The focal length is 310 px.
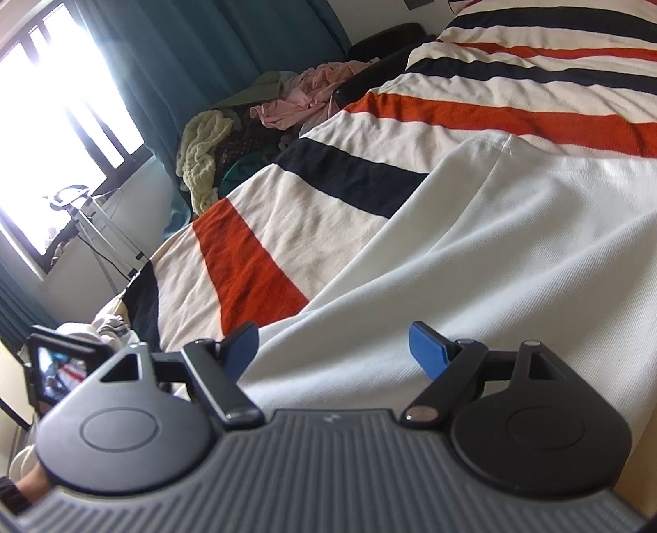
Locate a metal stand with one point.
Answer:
(95, 222)

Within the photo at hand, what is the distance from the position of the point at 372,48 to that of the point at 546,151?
1709 mm

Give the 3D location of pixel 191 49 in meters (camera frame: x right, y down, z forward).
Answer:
(-0.783, -1.133, 1.257)

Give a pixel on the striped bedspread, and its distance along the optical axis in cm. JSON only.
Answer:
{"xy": [255, 263], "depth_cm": 38.0}

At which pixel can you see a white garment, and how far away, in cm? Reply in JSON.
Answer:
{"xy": [493, 254], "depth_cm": 20.0}

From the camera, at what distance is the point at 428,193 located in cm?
26.6

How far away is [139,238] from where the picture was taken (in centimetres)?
145.6

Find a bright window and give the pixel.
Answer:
(53, 135)

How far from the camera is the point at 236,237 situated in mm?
466

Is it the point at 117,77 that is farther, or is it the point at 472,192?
the point at 117,77

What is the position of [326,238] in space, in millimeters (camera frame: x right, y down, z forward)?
(-8, -20, 341)

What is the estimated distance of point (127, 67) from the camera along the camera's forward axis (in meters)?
1.093

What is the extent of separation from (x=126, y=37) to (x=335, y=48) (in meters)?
1.321

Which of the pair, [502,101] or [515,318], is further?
[502,101]

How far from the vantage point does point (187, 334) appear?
1.156 feet

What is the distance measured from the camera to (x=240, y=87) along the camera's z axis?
1480 mm

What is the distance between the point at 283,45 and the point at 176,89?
697mm

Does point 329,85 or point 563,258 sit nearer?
point 563,258

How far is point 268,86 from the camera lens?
131.3cm

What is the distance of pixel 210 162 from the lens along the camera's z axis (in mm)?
1191

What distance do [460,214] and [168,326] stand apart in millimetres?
403
